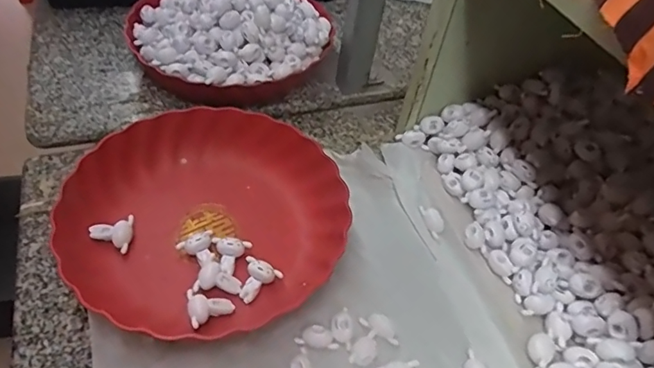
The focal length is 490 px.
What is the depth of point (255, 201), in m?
0.420
